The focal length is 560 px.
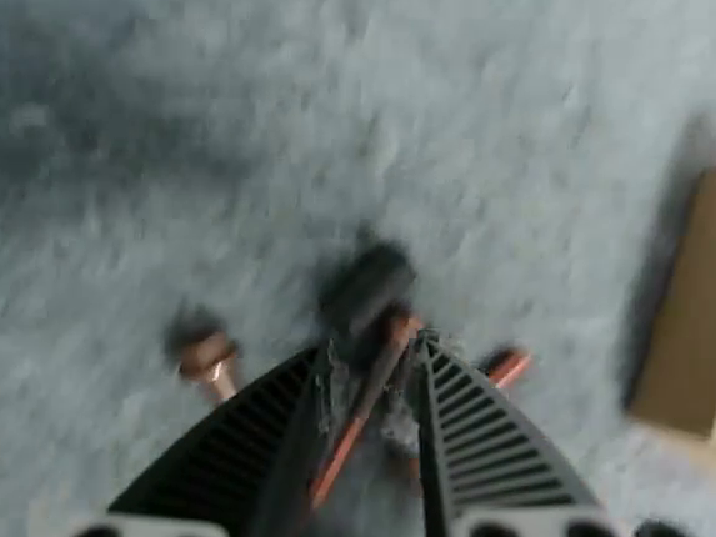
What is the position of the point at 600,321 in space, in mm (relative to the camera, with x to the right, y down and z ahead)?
(110, 24, 257)

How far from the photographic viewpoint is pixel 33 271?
0.499 ft

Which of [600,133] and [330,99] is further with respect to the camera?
[600,133]

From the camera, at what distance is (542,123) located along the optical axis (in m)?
0.25

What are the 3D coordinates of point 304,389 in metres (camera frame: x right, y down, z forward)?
(-0.011, 0.024, 0.112)

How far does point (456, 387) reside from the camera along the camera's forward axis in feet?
0.33

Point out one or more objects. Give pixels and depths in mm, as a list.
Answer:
- copper-coloured metal bolt (351, 427): 188 mm

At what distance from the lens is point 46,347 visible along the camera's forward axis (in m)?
0.15

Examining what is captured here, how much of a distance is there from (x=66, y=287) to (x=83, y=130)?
0.146ft

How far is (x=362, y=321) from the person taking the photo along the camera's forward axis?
185 mm

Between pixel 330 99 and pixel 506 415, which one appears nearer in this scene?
pixel 506 415

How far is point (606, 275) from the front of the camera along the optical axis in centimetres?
26.1

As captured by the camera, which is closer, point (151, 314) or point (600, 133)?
point (151, 314)

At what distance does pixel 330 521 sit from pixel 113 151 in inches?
5.42

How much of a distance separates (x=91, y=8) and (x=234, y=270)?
0.09 metres

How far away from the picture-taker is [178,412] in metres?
0.17

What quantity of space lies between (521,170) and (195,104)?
0.446 ft

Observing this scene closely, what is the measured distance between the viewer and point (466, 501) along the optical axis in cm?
7.7
